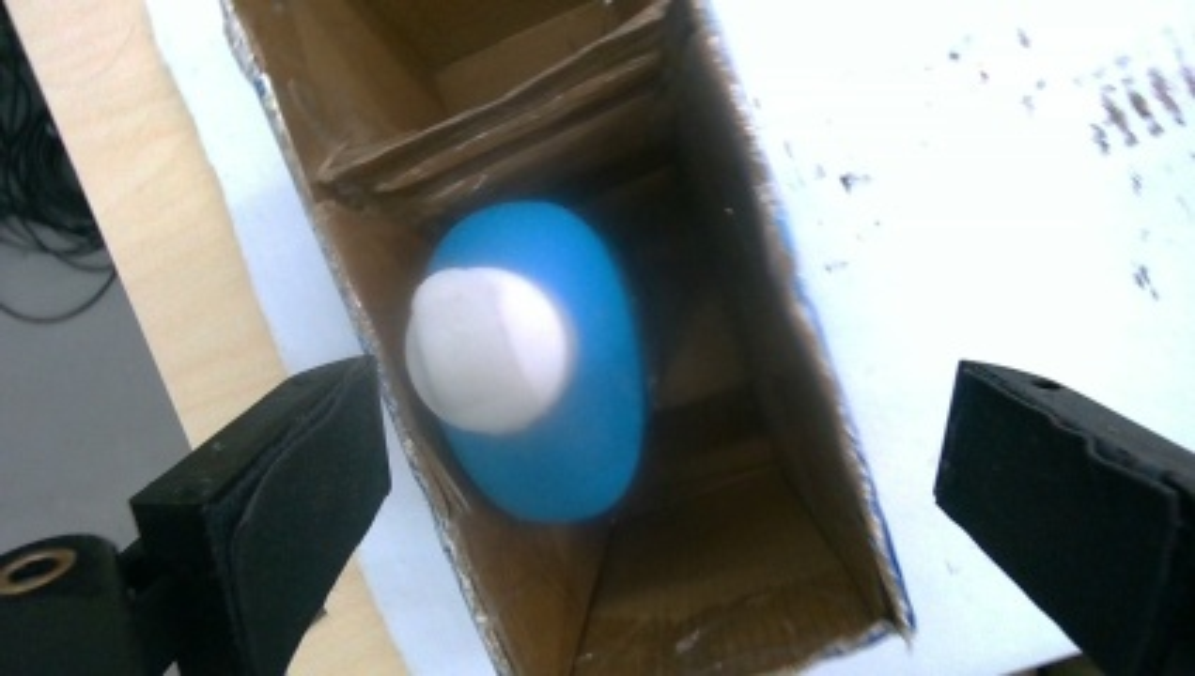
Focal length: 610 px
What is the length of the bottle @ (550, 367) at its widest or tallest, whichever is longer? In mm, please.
That's around 81 millimetres.
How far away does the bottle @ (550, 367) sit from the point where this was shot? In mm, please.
Around 118 millimetres.
